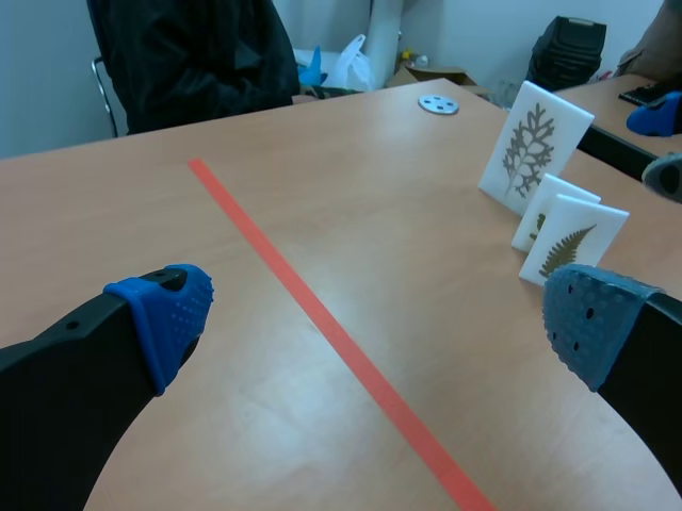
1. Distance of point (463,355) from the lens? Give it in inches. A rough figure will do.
It's about 15 inches away.
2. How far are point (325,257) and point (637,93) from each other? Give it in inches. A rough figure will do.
About 35 inches, straight-line.
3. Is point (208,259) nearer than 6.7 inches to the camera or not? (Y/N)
N
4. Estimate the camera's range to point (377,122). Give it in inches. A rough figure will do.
I'd estimate 26 inches.
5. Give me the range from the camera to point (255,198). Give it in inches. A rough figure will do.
Point (255,198) sits about 19 inches away.
